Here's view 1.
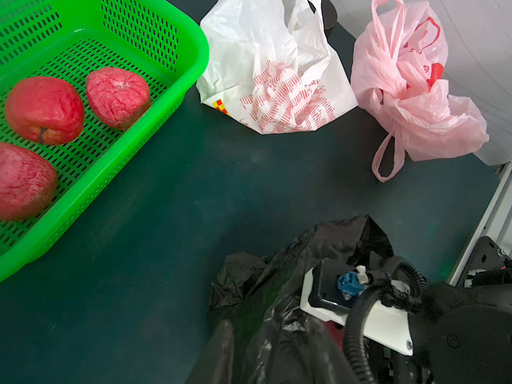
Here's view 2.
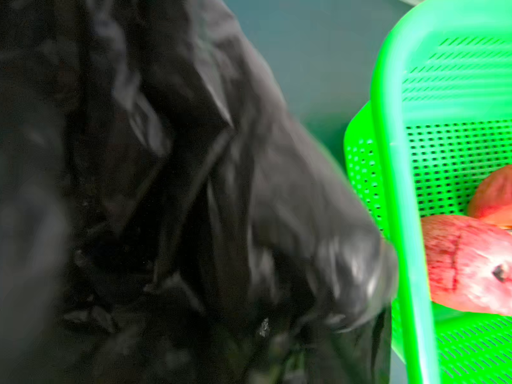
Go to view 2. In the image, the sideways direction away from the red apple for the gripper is left.
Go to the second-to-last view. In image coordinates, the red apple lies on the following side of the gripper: left.
